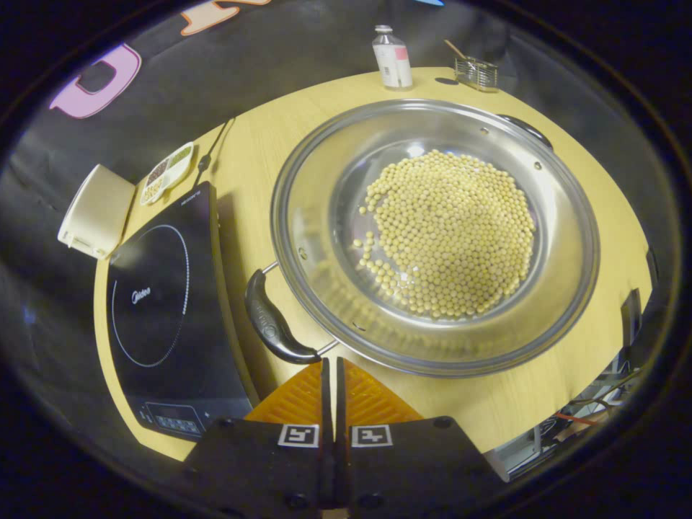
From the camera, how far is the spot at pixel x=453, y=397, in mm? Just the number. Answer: 163
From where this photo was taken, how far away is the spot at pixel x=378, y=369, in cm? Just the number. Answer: 18.9
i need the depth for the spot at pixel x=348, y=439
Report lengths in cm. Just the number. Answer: 6.0
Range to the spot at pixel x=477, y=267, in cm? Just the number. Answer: 19.4
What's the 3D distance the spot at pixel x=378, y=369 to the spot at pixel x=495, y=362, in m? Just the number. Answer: 0.106
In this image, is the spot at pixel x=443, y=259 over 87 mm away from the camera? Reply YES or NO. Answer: YES
